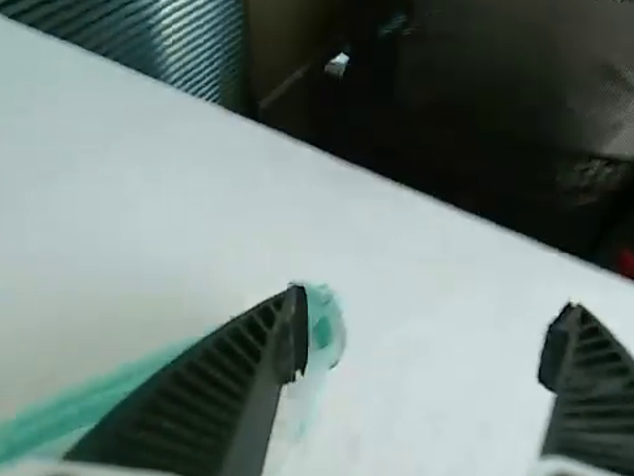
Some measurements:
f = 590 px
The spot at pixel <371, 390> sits 42.1 cm from the camera.
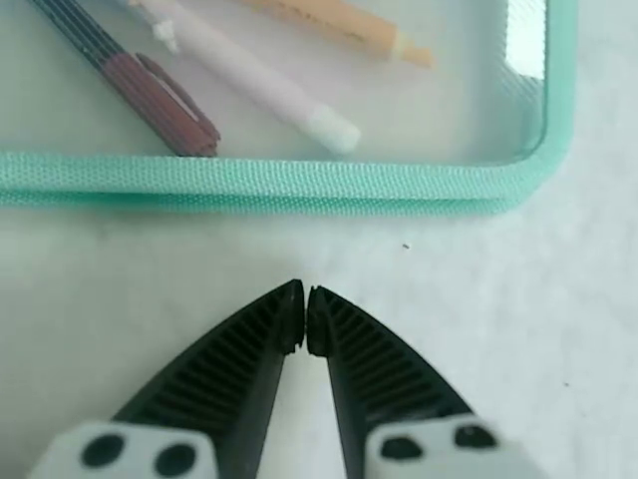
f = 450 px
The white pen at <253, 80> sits 15.2 cm from the camera.
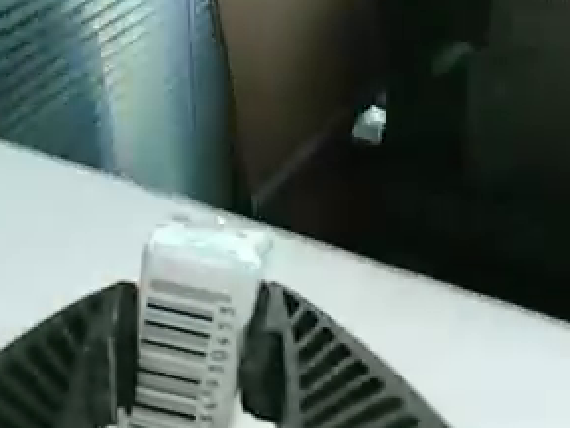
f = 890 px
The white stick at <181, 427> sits 13.9 cm from the camera.
